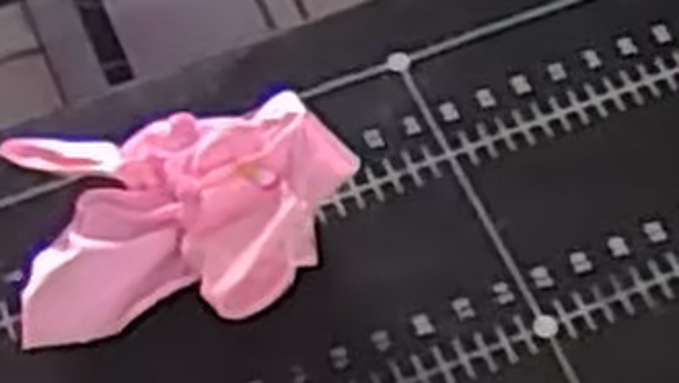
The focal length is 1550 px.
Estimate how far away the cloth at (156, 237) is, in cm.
70.6
